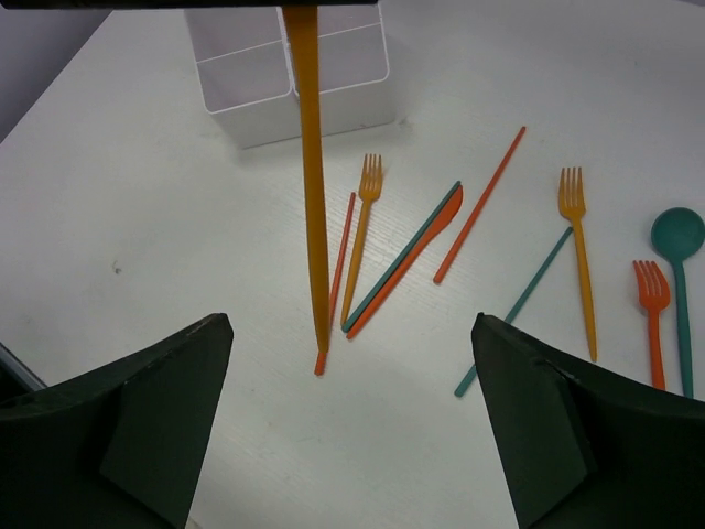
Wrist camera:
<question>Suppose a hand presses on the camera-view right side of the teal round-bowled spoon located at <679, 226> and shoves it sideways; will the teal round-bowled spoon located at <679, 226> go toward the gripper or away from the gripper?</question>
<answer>Toward the gripper.</answer>
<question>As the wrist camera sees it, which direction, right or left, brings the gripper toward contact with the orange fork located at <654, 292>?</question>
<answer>Right.</answer>
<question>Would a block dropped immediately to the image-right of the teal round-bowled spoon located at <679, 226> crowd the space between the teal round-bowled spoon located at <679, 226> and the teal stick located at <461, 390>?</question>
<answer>No.</answer>
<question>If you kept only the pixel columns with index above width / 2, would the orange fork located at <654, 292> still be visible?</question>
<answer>Yes.</answer>
